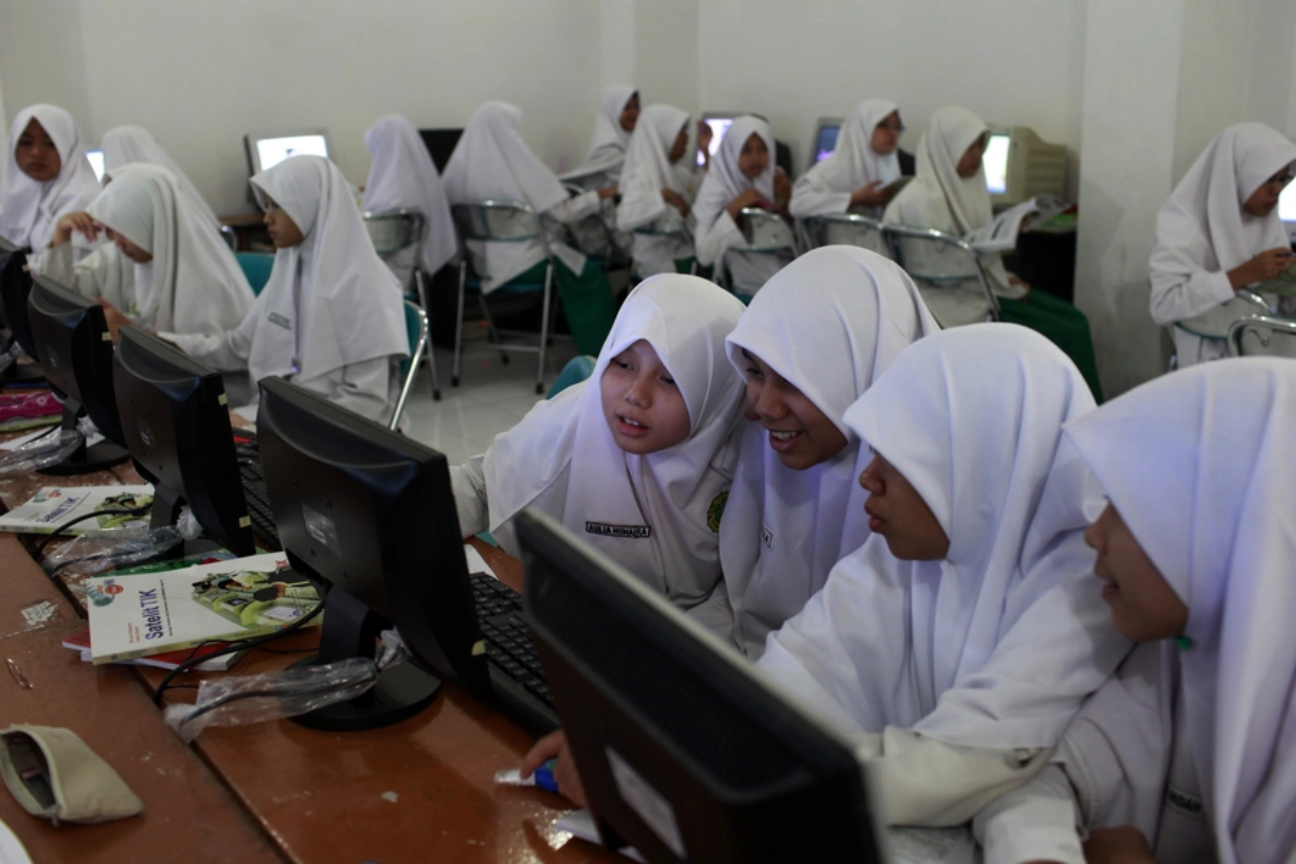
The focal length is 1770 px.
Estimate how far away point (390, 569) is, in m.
1.751
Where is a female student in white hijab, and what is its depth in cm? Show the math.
Position in the image: (961, 579)
Endpoints: (922, 821), (1000, 324)
Size in pixels = sqrt((1000 - 922)^2 + (821 - 324)^2) = 503 px
Real size ≈ 50.4 cm
Distance = focal length * real size / size in pixels = 1770 * 50.4 / 503 = 177.4 cm
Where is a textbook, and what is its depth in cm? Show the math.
Position in the image: (192, 605)
Endpoints: (91, 622), (313, 588)
Size in pixels = sqrt((313 - 91)^2 + (622 - 588)^2) = 225 px
Real size ≈ 26.5 cm
Distance = focal length * real size / size in pixels = 1770 * 26.5 / 225 = 208.5 cm
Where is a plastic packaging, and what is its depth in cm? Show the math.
Position in the image: (272, 694)
Endpoints: (163, 717), (376, 671)
Size in pixels = sqrt((376 - 163)^2 + (717 - 671)^2) = 218 px
Real size ≈ 23.2 cm
Distance = focal length * real size / size in pixels = 1770 * 23.2 / 218 = 188.4 cm
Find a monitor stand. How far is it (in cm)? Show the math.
Position in the image: (389, 684)
Endpoints: (327, 595), (390, 723)
Size in pixels = sqrt((390 - 327)^2 + (723 - 595)^2) = 143 px
Real size ≈ 15.3 cm
Distance = focal length * real size / size in pixels = 1770 * 15.3 / 143 = 189.4 cm
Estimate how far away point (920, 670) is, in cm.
185.9
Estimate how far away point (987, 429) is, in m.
1.774
